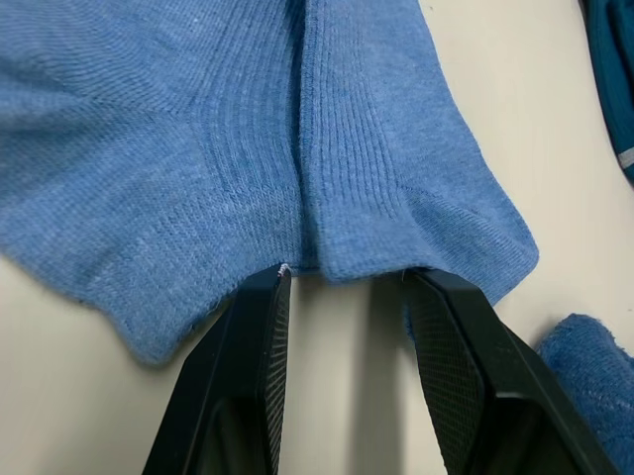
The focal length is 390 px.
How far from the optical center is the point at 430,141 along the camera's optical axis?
12.7 centimetres

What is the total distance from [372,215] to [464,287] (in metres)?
0.03

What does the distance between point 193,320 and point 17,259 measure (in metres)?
0.04

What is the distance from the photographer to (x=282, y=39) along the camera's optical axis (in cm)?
11.4

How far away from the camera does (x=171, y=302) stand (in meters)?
0.08

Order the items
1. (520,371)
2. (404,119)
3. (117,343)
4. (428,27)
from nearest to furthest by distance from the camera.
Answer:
(520,371) < (117,343) < (404,119) < (428,27)

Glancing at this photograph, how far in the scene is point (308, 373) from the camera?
97 mm

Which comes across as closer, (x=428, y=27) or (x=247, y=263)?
(x=247, y=263)

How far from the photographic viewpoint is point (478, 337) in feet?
0.21

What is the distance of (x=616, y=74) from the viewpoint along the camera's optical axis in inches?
8.72

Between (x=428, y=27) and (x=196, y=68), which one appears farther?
(x=428, y=27)

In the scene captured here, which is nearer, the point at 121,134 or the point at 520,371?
the point at 520,371

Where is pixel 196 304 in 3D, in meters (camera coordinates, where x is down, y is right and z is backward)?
(0.014, -0.025, -0.080)

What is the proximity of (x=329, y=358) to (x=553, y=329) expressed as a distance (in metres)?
0.09

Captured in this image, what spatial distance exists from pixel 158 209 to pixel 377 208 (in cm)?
5.3

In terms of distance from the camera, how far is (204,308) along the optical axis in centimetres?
8.1

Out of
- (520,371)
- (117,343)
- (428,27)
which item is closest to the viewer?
(520,371)

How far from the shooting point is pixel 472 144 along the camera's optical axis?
0.14m

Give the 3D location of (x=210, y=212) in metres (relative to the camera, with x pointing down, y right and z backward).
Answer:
(-0.006, -0.024, -0.088)

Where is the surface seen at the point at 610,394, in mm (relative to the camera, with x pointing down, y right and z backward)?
(47, 87, -114)

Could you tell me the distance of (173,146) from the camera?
90mm

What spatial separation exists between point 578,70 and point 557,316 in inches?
5.88

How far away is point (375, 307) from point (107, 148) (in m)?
0.08
